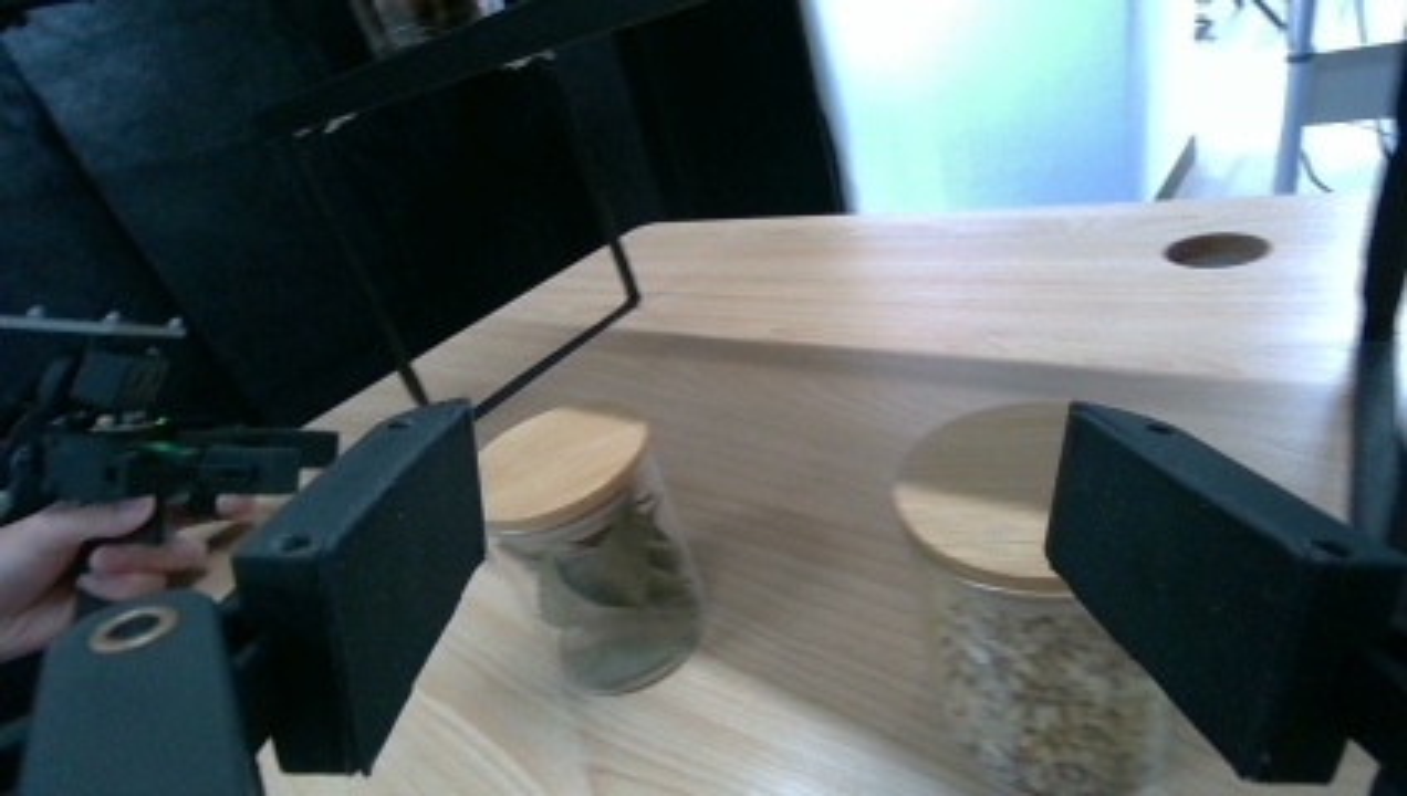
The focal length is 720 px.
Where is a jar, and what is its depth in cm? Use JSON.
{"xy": [582, 525], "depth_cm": 22.2}
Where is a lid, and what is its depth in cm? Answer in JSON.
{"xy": [973, 489], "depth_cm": 17.7}
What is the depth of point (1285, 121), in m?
1.48
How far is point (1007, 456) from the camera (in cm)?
18.4
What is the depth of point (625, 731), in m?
0.24
